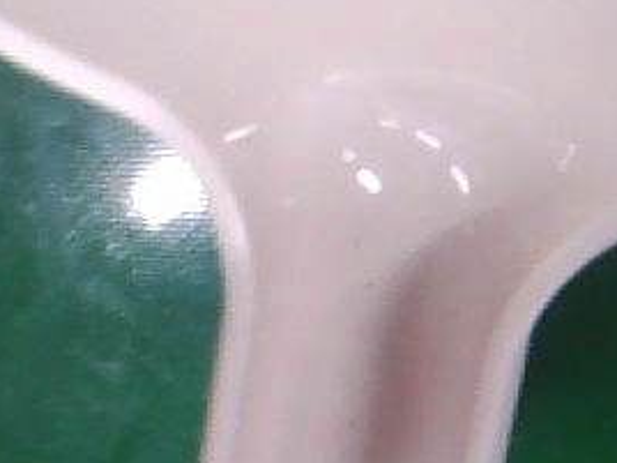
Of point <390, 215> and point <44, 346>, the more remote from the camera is point <44, 346>.
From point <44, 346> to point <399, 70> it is four inches.
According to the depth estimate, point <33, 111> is seven inches from the camera.
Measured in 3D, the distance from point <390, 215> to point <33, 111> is four inches.
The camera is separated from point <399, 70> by five inches.
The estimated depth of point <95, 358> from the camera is eight inches.
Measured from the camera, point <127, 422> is eight inches away.
